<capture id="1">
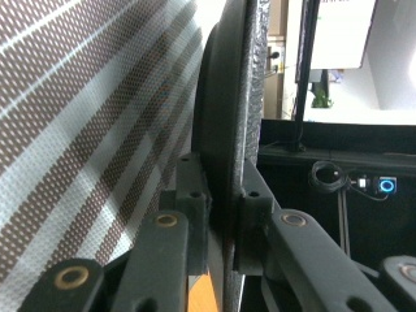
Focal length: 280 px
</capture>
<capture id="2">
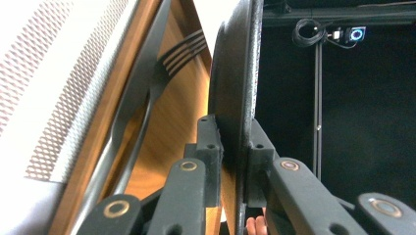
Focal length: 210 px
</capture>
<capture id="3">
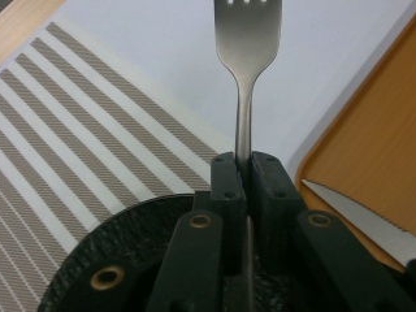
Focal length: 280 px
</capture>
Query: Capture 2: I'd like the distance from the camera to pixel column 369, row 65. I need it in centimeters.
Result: 124.1
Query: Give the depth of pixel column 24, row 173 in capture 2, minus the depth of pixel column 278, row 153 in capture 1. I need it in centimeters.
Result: -148.9
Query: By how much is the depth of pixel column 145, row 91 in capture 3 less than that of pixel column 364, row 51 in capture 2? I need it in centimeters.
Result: 99.6
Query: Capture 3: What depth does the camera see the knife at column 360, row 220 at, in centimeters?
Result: 18.7
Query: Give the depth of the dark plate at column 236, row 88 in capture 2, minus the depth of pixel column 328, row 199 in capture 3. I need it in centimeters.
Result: -10.7
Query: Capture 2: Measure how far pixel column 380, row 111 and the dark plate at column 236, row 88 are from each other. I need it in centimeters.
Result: 144.6
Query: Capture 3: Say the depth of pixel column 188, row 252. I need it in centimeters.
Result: 5.7
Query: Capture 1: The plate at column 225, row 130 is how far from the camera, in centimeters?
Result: 8.5
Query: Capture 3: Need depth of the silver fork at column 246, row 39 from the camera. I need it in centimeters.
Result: 9.7
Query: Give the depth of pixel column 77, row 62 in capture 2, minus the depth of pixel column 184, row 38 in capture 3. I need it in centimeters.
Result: -17.3
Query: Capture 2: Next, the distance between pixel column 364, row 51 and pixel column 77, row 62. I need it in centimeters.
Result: 157.0
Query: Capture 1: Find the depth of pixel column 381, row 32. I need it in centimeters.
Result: 363.7
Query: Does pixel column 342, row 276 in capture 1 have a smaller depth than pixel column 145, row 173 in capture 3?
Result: yes
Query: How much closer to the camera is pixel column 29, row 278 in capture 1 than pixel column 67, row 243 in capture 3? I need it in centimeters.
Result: 14.2
